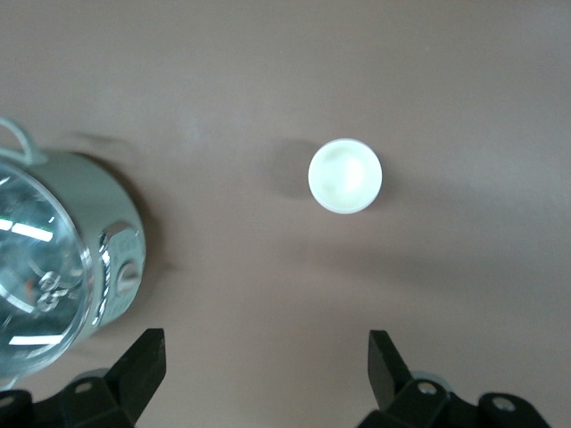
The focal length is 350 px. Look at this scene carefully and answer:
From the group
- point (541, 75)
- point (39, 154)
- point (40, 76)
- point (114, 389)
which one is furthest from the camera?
point (40, 76)

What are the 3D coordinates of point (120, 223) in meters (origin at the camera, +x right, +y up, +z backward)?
(-0.195, -0.006, -0.401)

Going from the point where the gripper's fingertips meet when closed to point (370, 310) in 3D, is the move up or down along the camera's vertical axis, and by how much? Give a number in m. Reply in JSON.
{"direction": "down", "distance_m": 0.066}

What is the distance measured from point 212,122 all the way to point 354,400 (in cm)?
43.7

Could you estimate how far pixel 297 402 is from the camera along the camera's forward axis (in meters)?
0.504

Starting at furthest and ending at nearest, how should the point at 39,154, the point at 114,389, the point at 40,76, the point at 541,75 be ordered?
the point at 40,76
the point at 541,75
the point at 39,154
the point at 114,389

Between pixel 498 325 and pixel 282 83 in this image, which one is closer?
pixel 282 83

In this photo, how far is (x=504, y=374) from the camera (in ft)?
1.569

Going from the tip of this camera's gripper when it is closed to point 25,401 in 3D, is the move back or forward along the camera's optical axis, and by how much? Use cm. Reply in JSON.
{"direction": "back", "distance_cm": 6.1}

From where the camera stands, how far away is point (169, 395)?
20.30 inches

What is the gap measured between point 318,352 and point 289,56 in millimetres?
398

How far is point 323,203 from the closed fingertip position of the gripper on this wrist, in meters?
0.224

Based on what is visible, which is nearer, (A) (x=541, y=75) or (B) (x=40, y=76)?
(A) (x=541, y=75)

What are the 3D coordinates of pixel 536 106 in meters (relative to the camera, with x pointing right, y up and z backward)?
(0.304, 0.136, -0.419)

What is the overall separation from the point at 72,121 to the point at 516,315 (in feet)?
2.130

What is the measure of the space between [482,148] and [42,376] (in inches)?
27.97

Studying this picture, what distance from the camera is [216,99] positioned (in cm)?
44.0

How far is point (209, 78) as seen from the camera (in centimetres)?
43.6

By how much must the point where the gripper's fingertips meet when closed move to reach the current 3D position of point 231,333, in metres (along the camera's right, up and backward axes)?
(-0.071, -0.104, -0.329)

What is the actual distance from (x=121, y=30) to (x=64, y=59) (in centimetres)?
8.5

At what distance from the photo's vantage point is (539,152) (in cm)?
42.8

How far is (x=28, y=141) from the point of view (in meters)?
0.343

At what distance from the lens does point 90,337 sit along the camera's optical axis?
51.0 centimetres

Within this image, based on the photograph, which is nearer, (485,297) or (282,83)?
(282,83)

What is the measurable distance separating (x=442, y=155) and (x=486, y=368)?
0.997ft

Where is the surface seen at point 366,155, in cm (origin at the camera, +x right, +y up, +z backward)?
(8.2, 6.6, -36.6)

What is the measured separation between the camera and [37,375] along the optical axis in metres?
0.527
